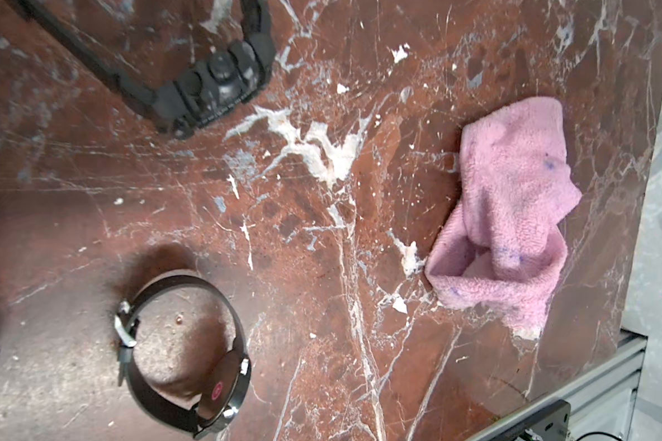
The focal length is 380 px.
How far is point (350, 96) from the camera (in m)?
0.227
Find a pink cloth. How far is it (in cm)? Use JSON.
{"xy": [499, 252], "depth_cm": 26.4}
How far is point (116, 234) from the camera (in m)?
0.180
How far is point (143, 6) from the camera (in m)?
0.167
